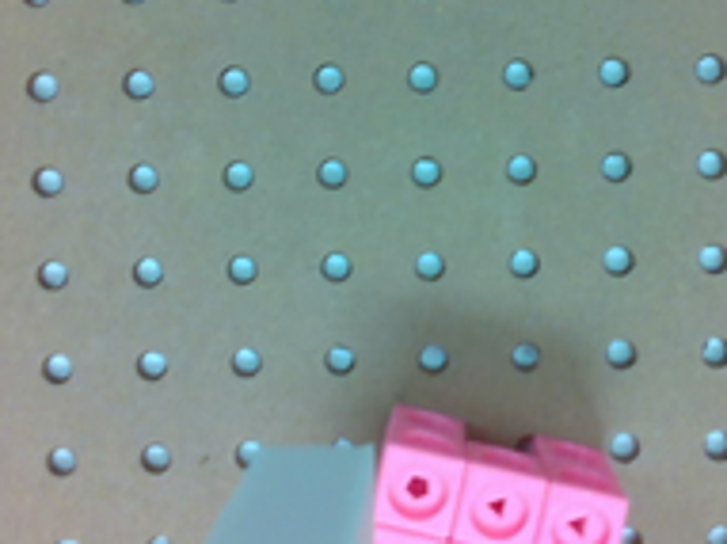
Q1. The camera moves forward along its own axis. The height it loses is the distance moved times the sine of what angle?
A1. 81°

